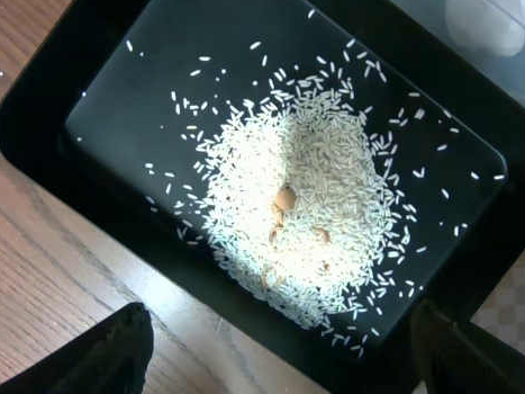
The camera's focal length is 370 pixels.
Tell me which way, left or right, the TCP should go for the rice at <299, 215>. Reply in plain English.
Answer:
Aligning the TCP with the rice at <299, 215> requires a shift to the right.
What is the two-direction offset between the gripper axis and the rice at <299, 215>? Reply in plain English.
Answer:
Aligning the claw with the rice at <299, 215> in the gripper's own frame takes 0.5 inches right and 1.6 inches down.
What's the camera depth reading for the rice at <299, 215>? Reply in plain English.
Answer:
The rice at <299, 215> has a depth from the camera of 9.0 inches.
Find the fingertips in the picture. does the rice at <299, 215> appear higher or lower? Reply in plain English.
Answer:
In the picture, the rice at <299, 215> appears higher than the fingertips.
